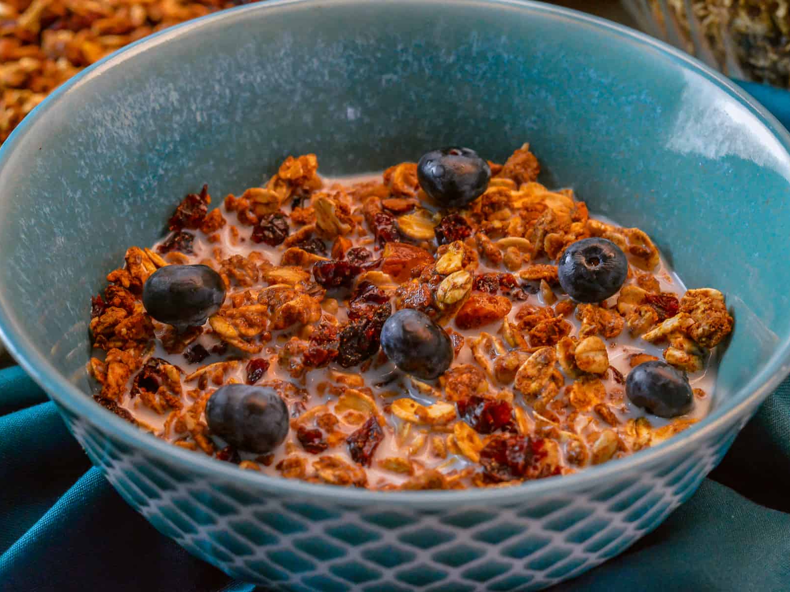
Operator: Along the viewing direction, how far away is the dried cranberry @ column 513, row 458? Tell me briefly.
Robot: I'd say 26.3 centimeters.
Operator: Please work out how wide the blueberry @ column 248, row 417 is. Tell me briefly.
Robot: About 1.6 centimeters.
